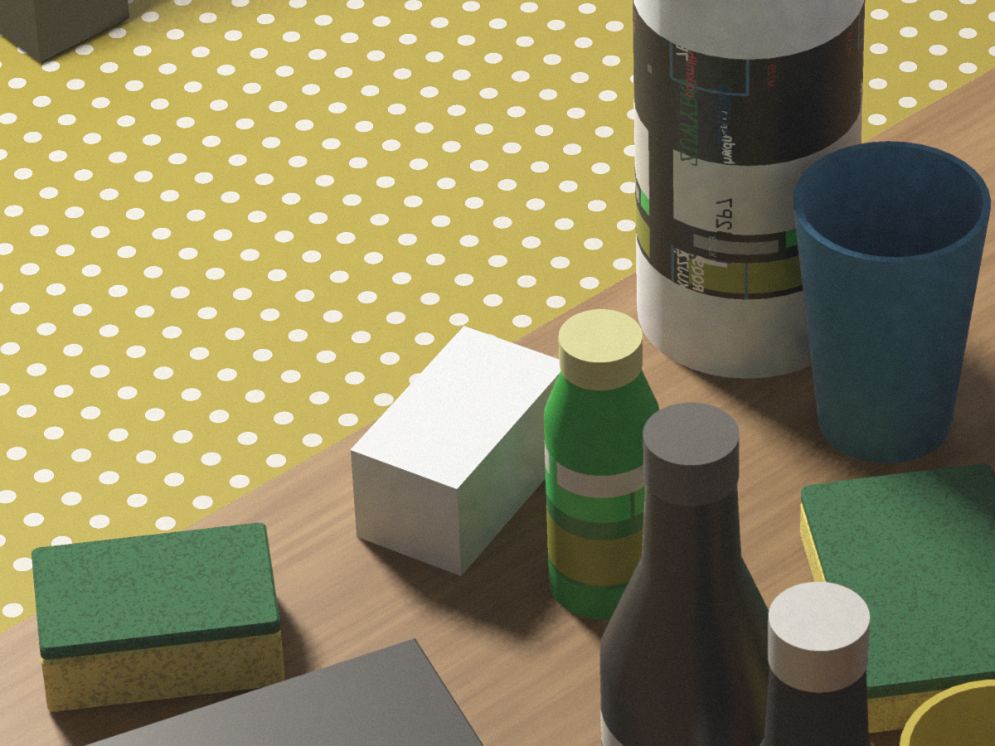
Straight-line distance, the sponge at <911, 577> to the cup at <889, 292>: 0.11 m.
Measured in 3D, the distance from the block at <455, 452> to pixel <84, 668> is 0.16 m.
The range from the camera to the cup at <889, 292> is 1.69 m.
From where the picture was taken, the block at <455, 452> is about 1.70 m away.
